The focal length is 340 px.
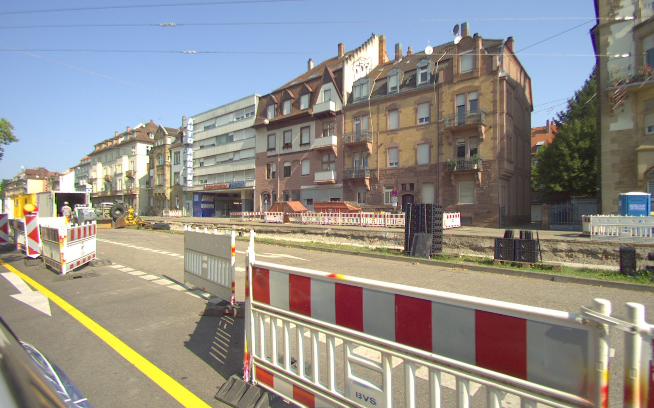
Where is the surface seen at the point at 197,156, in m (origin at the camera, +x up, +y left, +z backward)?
(7.13, 19.93, -54.24)

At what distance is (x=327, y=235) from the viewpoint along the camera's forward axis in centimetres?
2075

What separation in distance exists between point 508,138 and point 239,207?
44.4m

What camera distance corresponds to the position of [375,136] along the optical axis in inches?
1270

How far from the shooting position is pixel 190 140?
55.9 m

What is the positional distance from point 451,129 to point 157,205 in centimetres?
5508

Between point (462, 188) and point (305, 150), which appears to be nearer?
point (462, 188)

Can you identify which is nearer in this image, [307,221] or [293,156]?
[307,221]

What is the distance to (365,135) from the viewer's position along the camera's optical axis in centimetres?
3295

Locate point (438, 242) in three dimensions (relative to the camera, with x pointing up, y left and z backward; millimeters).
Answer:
(-974, -2965, -8612)

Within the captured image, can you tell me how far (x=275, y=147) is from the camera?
41902 millimetres

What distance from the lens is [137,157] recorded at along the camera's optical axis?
7125 cm

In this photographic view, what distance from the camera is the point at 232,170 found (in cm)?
4777

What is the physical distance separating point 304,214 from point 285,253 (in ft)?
79.3

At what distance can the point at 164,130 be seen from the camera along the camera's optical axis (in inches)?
2436

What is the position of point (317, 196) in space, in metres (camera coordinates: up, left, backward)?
(0.65, 0.45, -37.18)

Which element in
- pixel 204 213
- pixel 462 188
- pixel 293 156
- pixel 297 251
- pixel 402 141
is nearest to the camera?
pixel 297 251

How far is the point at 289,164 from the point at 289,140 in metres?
2.79

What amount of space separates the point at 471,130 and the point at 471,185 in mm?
4180

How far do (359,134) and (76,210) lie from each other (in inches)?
950

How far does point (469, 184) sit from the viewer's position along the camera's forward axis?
87.4ft

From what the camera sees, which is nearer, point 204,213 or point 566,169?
point 566,169

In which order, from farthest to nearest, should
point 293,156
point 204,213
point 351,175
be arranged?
point 204,213, point 293,156, point 351,175
